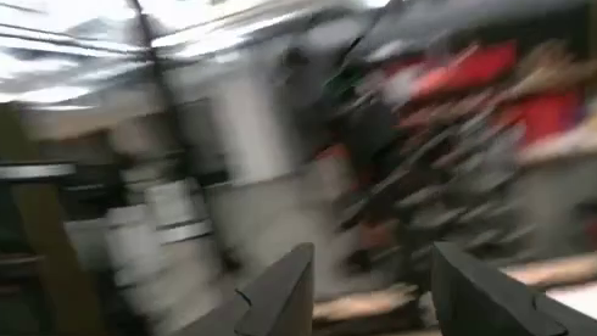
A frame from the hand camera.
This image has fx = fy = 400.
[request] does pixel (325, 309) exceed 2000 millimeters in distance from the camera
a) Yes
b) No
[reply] b
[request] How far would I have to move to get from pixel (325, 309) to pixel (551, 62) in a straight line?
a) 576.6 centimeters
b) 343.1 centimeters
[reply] b
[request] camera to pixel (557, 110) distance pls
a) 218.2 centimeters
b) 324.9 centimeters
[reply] a
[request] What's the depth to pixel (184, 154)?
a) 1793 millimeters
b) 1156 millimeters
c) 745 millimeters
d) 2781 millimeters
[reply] c
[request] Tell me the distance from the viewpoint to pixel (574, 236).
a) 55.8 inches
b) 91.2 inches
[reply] b
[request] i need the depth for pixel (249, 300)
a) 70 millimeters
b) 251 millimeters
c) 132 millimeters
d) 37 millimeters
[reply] a
